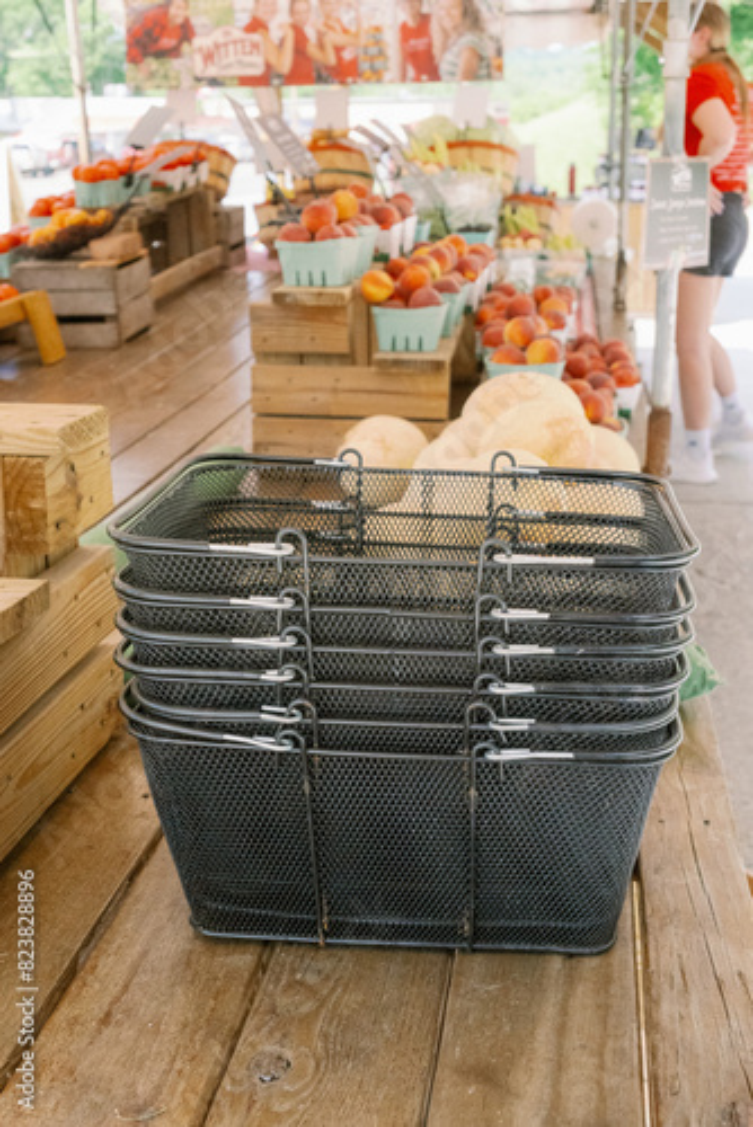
Is it more than 4 m from the camera to pixel x=59, y=911? Yes or no?
=> no
how far away is the metal mesh shopping basket @ x=409, y=537 from the camera in this shot
Use metres. No need to be exact. Tell me briefly.
=> The estimated depth of the metal mesh shopping basket @ x=409, y=537 from the camera is 1.5 m.
Measure pixel x=59, y=911 to the metal mesh shopping basket @ x=409, y=537, straight line. Use metres. No need to be exact. Tell me briefly.
=> Between pixel x=59, y=911 and the metal mesh shopping basket @ x=409, y=537, the distance is 0.4 m.
Say whether pixel x=240, y=492 sits closer to the lens than the stack of metal shopping baskets does. Yes or no?
=> no
How far is the stack of metal shopping baskets @ x=404, y=693 from pixel x=240, y=492 (metres)? No need to be exact. Tell me briefly.
=> Between the stack of metal shopping baskets @ x=404, y=693 and pixel x=240, y=492, the distance is 0.3 m.
What's the as-the-crow-flies distance from pixel x=134, y=956 to pixel x=343, y=535 (metres)? No need to be exact. Tell me briefly.
=> The vector from pixel x=134, y=956 to pixel x=343, y=535 has a length of 0.4 m.
Judge whether pixel x=134, y=956 lies more than 0.59 m away from the camera. Yes or no?
=> yes
